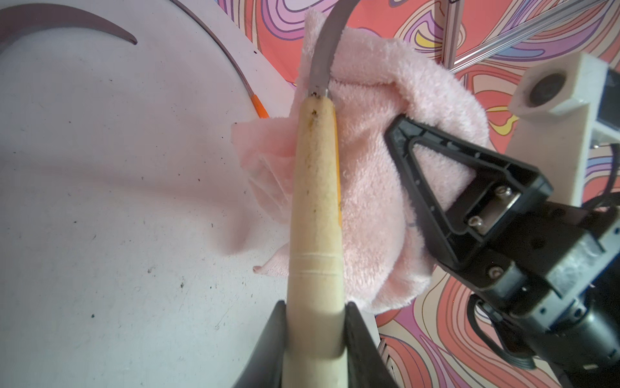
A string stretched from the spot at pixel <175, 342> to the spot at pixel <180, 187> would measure 13.2 centimeters.
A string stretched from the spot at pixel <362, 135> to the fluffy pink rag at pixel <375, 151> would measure 1.1 centimeters.
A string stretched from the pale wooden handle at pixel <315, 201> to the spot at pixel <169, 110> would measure 24.0 centimeters.
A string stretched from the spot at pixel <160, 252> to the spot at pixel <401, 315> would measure 70.1 centimeters.
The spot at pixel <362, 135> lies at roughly 11.7 centimeters from the camera.
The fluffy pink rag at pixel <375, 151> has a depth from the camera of 11.6 centimeters.
